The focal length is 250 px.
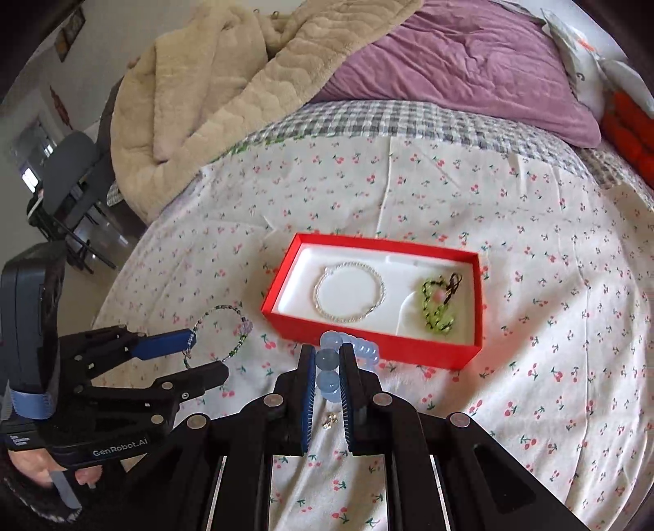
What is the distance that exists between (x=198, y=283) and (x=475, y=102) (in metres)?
0.660

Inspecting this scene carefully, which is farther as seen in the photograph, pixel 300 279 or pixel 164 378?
pixel 300 279

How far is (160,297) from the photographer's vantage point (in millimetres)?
331

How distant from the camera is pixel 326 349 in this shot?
0.123m

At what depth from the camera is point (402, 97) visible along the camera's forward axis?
0.434 meters

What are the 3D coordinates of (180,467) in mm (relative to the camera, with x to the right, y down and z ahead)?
(-38, 47, 44)

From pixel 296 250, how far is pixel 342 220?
0.323 feet

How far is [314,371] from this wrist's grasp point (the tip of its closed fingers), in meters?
0.030

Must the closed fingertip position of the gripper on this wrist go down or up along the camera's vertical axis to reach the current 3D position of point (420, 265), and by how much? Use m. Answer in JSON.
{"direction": "up", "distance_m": 0.057}

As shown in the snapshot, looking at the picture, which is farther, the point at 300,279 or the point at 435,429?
the point at 300,279

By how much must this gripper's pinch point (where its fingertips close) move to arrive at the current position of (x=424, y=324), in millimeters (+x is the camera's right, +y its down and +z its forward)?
(78, -6, 66)

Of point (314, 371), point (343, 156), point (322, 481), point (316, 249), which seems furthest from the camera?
point (343, 156)

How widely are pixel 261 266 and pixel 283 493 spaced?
24.6 cm

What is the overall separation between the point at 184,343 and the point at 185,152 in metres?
0.537

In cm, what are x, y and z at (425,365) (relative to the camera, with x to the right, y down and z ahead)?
(8.7, 7.0, 20.5)

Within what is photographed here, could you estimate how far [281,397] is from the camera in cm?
7.9

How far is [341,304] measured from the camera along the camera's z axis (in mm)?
221

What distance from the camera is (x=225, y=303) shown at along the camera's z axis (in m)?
0.276

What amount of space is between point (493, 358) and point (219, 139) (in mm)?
640

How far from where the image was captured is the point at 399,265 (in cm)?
22.9

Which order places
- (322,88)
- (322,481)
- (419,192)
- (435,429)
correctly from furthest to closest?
1. (322,88)
2. (419,192)
3. (322,481)
4. (435,429)

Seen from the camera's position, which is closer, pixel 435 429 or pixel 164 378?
pixel 435 429

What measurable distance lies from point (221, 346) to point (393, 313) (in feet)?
0.591

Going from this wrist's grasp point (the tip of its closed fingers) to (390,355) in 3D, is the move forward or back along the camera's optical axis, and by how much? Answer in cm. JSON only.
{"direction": "forward", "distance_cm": 7.5}

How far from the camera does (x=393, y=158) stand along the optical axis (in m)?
0.335

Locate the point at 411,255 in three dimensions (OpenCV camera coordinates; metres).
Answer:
(0.077, -0.030, 0.224)

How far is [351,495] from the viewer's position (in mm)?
158
